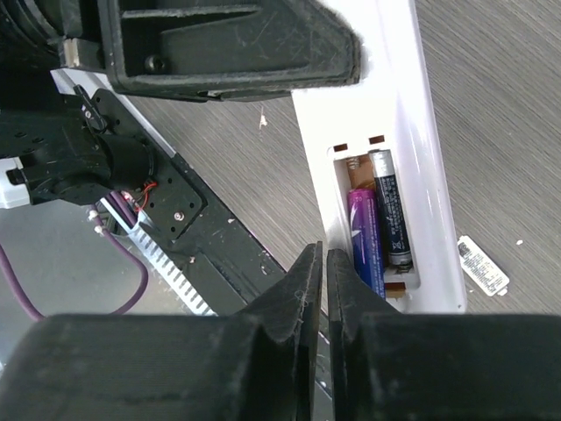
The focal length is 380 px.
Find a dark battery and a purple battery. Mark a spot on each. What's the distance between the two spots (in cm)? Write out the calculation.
Dark battery: at (391, 215), depth: about 13.4 cm
Purple battery: at (365, 235), depth: about 13.4 cm
Gap across the image: about 1.2 cm
Depth gap = 13.4 - 13.4 = 0.0 cm
Straight-line distance = sqrt(gap across the image^2 + depth gap^2) = sqrt(1.2^2 + 0.0^2) = 1.2 cm
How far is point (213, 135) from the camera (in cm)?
42.3
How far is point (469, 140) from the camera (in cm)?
34.1
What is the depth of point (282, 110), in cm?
39.3
